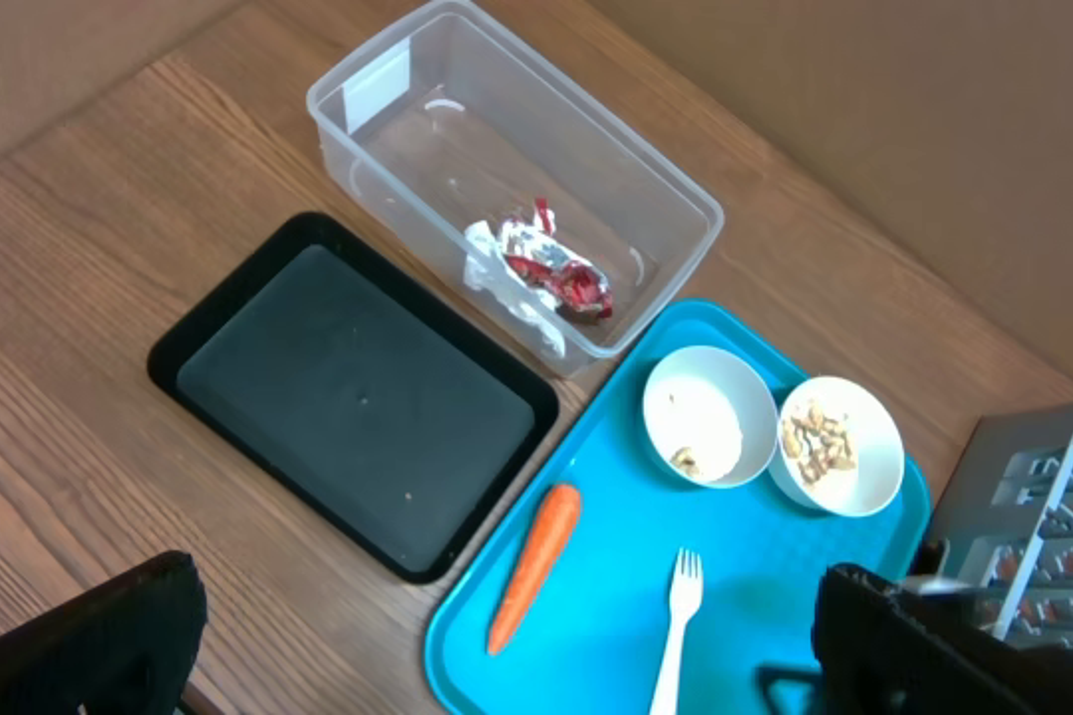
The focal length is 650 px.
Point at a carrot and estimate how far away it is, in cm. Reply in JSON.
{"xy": [559, 509], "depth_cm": 49.9}
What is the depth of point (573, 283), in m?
0.551
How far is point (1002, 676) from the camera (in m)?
0.062
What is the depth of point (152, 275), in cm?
52.4
